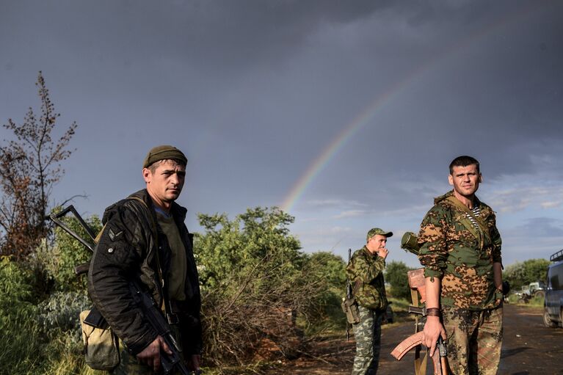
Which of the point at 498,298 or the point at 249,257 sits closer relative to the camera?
the point at 498,298

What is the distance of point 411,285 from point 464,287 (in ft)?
2.03

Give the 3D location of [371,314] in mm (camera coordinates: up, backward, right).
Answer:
(-1621, -6703, 1143)

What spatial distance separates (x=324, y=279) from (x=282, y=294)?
178 cm

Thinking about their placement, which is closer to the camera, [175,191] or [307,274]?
[175,191]

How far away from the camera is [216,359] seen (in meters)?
8.38

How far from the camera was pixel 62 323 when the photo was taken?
7895 millimetres

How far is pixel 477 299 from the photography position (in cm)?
411

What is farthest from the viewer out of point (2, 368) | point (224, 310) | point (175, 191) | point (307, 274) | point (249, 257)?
point (249, 257)

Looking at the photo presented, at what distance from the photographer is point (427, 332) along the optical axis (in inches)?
161

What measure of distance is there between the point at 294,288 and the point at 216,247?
10.8 ft

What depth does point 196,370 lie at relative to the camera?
145 inches

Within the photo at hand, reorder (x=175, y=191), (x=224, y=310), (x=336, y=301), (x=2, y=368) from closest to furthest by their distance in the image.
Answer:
(x=175, y=191), (x=2, y=368), (x=224, y=310), (x=336, y=301)

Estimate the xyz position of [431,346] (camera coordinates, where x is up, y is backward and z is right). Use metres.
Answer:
(-1.23, -4.07, 1.16)

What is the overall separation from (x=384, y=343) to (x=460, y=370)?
10.1m

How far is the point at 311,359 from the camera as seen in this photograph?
9.92m

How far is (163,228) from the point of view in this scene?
3.33 metres

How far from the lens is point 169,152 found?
10.9ft

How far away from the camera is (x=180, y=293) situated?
3.37 meters

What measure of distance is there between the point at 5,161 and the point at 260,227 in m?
6.76

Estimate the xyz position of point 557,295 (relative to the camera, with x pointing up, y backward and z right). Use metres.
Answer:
(-3.07, -14.95, 7.85)

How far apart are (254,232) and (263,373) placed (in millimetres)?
5683

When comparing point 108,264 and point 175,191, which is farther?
point 175,191
